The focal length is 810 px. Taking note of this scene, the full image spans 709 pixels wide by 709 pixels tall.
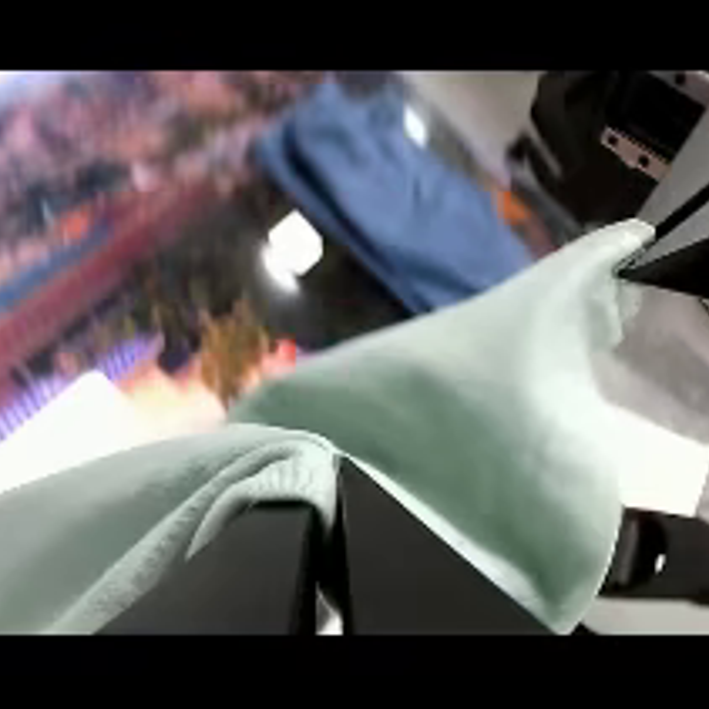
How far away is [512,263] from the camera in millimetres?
971

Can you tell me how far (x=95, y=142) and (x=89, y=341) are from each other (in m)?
0.24

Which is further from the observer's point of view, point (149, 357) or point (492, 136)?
point (492, 136)

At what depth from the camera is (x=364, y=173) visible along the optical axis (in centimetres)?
94.3

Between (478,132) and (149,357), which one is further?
(478,132)

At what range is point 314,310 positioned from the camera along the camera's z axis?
0.86 metres

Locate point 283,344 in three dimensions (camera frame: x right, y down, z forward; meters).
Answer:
(-0.072, -0.010, 0.821)

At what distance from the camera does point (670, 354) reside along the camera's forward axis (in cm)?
110.7

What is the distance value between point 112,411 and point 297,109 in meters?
0.47

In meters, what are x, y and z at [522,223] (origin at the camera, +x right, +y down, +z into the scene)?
(0.213, -0.167, 1.038)

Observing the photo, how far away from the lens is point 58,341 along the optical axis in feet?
2.32

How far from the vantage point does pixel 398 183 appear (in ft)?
3.17

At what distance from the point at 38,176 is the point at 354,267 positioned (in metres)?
0.35

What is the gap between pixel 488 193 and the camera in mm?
1012

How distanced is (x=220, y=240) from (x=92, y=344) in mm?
193

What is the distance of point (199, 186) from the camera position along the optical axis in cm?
86.8

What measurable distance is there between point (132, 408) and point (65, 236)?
18.6cm

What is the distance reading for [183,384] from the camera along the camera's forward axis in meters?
0.74

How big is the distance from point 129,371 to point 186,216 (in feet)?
0.65

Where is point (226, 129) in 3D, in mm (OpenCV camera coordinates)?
(-146, -259, 924)
